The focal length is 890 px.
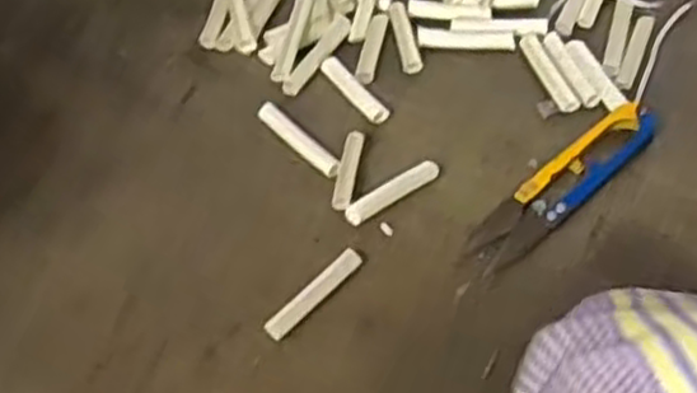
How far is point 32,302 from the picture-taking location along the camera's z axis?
13.18 inches

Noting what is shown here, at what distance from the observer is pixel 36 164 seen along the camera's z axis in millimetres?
375

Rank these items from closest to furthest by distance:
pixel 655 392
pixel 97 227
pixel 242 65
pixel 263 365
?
pixel 655 392
pixel 263 365
pixel 97 227
pixel 242 65

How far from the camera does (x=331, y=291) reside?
1.077 ft

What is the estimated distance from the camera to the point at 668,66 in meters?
0.382

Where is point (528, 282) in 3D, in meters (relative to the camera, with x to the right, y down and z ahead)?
(0.066, 0.032, 0.325)

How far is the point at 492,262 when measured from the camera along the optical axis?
0.332 metres

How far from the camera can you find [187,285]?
337 millimetres

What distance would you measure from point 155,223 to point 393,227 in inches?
3.74

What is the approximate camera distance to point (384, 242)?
342mm

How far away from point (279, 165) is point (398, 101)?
0.059 m

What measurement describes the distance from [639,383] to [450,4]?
0.240m

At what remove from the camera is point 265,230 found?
13.82 inches

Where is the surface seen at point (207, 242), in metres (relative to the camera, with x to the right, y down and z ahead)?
(-0.056, 0.018, 0.351)

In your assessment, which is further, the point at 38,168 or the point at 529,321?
the point at 38,168

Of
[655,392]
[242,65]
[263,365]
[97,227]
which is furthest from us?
[242,65]

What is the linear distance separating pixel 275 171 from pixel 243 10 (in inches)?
3.31

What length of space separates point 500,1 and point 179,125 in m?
0.155

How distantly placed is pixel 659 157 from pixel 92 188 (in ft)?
0.754

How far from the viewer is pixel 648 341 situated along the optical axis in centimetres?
21.4

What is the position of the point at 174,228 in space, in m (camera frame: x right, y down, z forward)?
(-0.069, 0.013, 0.355)

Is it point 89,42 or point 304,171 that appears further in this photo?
point 89,42
